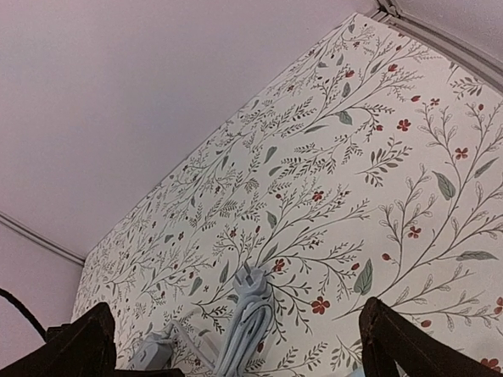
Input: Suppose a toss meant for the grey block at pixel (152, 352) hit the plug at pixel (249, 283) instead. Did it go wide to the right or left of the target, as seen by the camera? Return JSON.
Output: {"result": "right"}
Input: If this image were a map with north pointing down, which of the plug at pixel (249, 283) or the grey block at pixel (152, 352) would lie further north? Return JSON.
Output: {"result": "the grey block"}
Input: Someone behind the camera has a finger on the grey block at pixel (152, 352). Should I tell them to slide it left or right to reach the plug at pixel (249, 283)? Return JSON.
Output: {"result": "right"}
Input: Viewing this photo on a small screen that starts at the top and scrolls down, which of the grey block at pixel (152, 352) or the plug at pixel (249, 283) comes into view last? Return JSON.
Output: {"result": "the grey block"}
